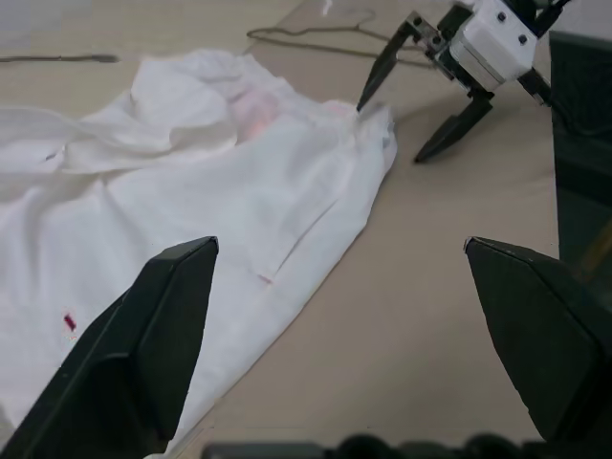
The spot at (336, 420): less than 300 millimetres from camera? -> yep
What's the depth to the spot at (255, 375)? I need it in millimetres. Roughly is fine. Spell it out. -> two hundred one millimetres
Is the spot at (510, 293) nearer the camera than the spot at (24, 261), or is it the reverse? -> the spot at (510, 293)
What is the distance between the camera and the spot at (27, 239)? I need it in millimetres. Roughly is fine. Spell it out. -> two hundred seventy-three millimetres
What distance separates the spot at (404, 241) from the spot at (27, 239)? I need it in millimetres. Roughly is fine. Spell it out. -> two hundred seventy-two millimetres
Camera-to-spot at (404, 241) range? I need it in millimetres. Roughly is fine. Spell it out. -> two hundred sixty-one millimetres
